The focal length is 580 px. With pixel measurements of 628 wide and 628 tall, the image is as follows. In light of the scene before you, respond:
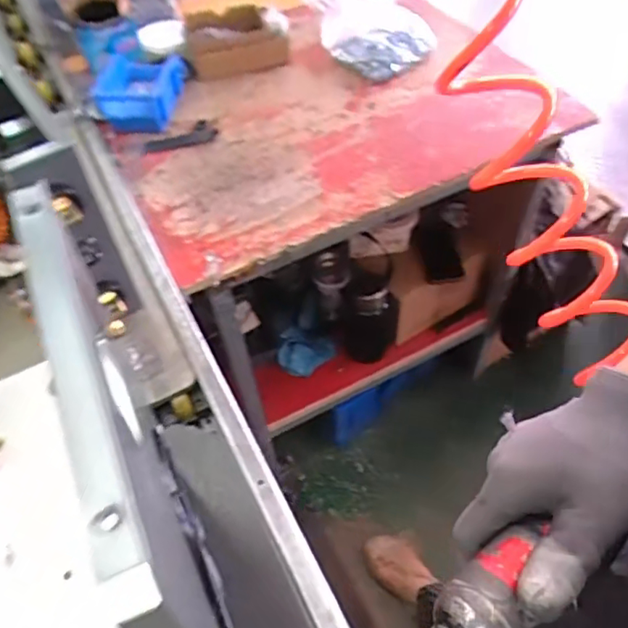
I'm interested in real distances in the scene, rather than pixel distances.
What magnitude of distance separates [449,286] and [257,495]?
77.8 centimetres

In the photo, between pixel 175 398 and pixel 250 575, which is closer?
pixel 250 575

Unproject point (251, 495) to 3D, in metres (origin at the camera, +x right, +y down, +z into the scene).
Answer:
(-0.059, 0.174, 0.552)

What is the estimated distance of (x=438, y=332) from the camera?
1.370m

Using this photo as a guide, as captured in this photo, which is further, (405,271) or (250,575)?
(405,271)

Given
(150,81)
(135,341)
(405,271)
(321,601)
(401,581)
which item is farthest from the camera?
(405,271)

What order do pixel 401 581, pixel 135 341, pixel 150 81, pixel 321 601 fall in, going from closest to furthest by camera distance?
1. pixel 321 601
2. pixel 135 341
3. pixel 150 81
4. pixel 401 581

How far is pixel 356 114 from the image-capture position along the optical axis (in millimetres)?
978

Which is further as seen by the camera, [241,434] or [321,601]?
[241,434]

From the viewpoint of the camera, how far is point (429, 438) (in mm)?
1378

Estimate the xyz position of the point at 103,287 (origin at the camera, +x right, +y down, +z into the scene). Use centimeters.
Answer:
(-23.4, -2.9, 64.1)

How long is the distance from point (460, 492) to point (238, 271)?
3.094 feet

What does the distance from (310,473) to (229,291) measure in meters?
0.757

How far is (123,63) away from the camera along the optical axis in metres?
0.944

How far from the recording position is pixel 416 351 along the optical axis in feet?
4.244

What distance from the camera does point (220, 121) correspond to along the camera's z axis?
0.916m

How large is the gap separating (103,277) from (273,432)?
64.7 centimetres

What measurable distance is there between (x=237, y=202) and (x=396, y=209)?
0.769 ft

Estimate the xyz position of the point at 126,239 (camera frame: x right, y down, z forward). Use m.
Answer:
(-0.252, -0.100, 0.776)

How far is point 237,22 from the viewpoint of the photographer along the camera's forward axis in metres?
1.018

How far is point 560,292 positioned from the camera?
1374 mm

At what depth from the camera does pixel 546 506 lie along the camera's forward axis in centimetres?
28.8

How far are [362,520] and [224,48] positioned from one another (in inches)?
40.97
